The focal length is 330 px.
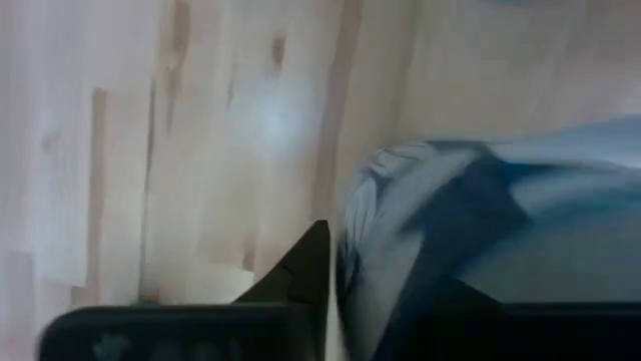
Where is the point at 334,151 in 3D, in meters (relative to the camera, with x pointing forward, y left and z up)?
(0.216, -0.010, 0.018)

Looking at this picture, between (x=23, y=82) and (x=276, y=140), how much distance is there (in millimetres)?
187

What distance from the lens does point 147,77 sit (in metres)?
0.220

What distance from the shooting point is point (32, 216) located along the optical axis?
249mm

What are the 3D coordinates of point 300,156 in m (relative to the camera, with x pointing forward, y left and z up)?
(0.219, 0.012, 0.015)

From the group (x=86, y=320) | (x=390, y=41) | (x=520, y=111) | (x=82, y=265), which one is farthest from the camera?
(x=82, y=265)

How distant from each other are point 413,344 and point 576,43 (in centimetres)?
16.4

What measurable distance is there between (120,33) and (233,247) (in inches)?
6.46

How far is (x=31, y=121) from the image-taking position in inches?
9.25

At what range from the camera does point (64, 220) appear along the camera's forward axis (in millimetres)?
247

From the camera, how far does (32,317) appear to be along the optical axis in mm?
266

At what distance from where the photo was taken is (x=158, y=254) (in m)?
0.244

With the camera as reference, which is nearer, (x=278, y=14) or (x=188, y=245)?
(x=278, y=14)

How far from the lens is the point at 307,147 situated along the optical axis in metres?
0.217

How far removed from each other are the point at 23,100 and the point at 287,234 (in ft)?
0.699

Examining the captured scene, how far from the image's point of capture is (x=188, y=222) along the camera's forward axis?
9.31 inches

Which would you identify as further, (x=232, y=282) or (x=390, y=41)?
(x=232, y=282)
